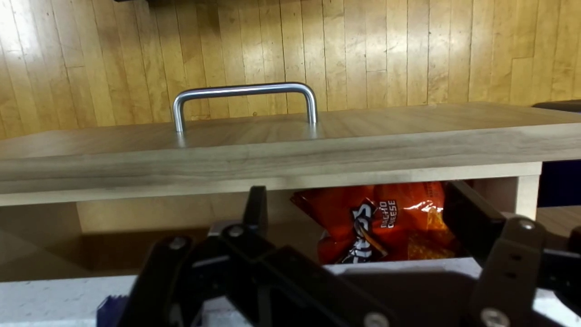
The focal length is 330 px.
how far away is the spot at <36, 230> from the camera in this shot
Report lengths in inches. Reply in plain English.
Measured from the camera, the spot at <36, 230> is 10.2 inches away.
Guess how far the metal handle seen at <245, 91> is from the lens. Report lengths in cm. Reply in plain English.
The distance between the lens and the metal handle seen at <245, 91> is 24.7 centimeters.
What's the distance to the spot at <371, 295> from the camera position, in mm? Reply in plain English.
The spot at <371, 295> appears at a camera distance of 75 millimeters.
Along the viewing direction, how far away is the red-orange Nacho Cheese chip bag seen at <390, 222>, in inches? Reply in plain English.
The camera sees the red-orange Nacho Cheese chip bag seen at <390, 222> at a depth of 9.6 inches.
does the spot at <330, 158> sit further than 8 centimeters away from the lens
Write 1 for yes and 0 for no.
1
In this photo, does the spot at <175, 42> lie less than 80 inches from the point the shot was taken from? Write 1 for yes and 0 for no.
1
